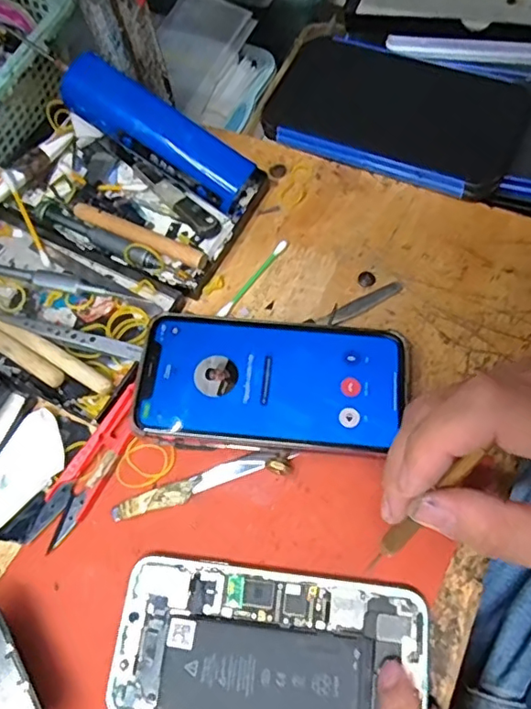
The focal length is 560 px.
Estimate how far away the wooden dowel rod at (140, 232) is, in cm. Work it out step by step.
Edges: (73, 207), (207, 264)
True span parallel to the image plane ≈ 9.7 cm
Apparent span = √((207 − 73)² + (264 − 207)²) = 146 px
Distance from the camera = focal length × true span / apparent span = 560 × 9.7 / 146 = 37.2 cm
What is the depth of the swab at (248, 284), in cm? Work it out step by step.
Edges: (287, 241), (219, 317)
True span parallel to the image plane ≈ 6.6 cm
Apparent span = √((287 − 219)² + (317 − 241)²) = 102 px
Distance from the camera = focal length × true span / apparent span = 560 × 6.6 / 102 = 36.2 cm
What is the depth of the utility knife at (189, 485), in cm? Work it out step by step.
Edges: (112, 516), (266, 460)
True span parallel to the image plane ≈ 9.0 cm
Apparent span = √((266 − 112)² + (516 − 460)²) = 164 px
Distance from the camera = focal length × true span / apparent span = 560 × 9.0 / 164 = 30.7 cm
